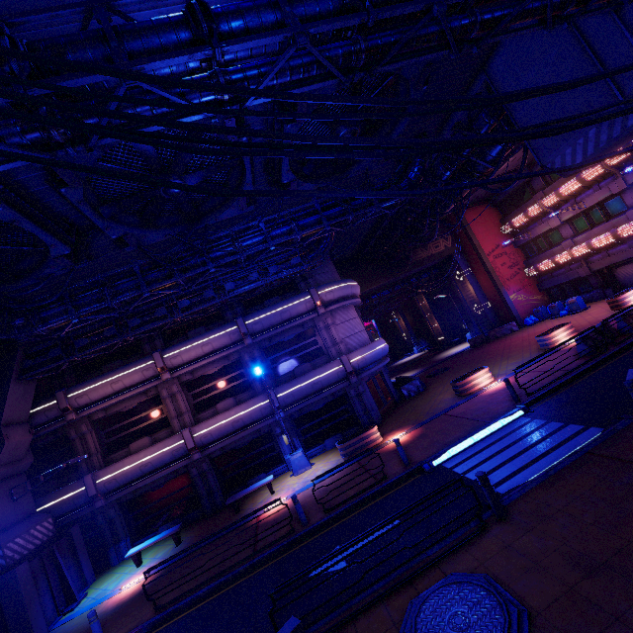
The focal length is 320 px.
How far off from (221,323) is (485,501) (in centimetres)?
1602

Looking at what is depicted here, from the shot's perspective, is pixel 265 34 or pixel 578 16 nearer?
pixel 265 34

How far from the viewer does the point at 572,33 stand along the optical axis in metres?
9.52

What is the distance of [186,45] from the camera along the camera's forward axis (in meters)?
4.66

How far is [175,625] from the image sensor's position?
930cm

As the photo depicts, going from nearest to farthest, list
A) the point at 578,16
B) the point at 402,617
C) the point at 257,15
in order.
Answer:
1. the point at 257,15
2. the point at 402,617
3. the point at 578,16

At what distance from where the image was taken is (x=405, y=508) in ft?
23.2

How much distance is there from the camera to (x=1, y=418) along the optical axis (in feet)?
45.5

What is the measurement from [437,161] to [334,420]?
1633cm

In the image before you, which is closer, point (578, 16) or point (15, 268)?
point (578, 16)

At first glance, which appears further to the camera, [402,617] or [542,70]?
[542,70]

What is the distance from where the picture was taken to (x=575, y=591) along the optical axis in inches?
199

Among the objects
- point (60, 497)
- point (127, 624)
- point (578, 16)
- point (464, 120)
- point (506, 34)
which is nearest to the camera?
point (506, 34)

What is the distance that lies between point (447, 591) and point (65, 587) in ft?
54.2

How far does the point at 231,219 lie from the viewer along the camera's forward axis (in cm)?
1476

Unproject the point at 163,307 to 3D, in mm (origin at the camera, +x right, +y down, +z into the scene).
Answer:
(-7770, -478, 16094)

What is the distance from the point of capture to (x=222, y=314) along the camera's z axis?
20.0m

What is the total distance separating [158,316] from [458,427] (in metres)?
15.0

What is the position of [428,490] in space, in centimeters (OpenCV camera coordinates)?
(363, 562, 1024)

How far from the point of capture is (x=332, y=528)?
10.6m

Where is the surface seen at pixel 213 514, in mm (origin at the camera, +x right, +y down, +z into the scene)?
(-5546, 10642, 16984)

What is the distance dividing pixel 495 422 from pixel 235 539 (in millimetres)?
11301

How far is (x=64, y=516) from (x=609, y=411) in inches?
942
